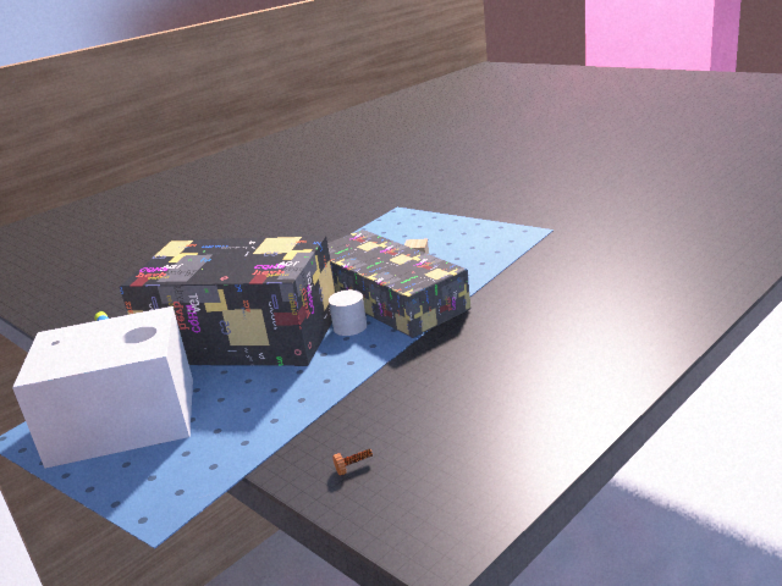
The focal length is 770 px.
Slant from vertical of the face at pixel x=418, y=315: 0°
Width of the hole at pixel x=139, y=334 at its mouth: 2.7 cm
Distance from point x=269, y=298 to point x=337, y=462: 17.2 cm
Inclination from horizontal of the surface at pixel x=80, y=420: 90°
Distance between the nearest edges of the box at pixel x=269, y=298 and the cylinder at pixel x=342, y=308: 0.4 cm
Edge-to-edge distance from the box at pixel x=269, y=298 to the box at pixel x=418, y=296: 1.3 cm
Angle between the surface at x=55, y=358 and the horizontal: 0°
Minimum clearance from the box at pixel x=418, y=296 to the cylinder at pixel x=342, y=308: 0.9 cm
